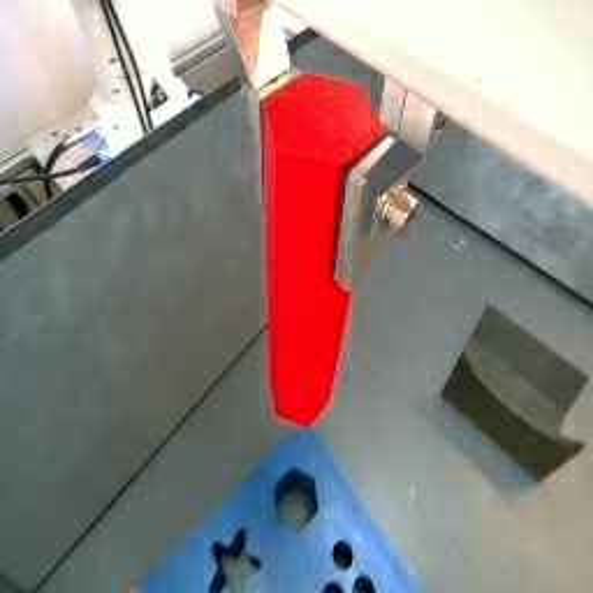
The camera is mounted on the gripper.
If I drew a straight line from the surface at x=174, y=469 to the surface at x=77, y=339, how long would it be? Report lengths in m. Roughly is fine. approx. 0.15 m
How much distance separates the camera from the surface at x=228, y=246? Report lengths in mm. approx. 452 mm
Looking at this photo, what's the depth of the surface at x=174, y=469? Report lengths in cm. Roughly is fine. approx. 40 cm
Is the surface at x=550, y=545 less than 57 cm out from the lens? yes
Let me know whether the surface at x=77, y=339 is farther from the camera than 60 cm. no
